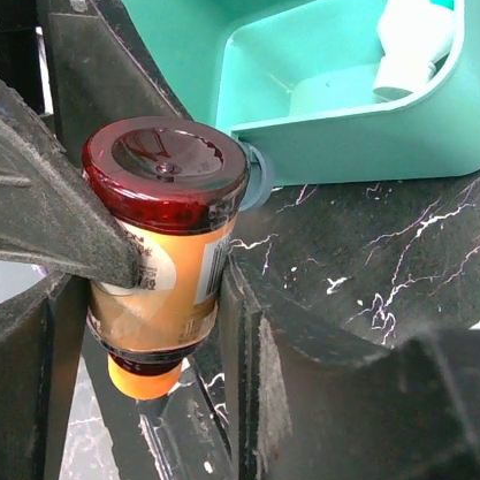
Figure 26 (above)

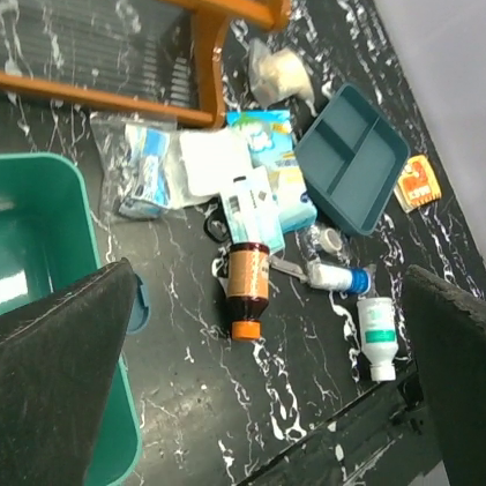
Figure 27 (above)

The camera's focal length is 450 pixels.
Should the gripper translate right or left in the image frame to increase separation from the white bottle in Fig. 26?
Left
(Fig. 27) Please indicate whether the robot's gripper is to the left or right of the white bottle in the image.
Left
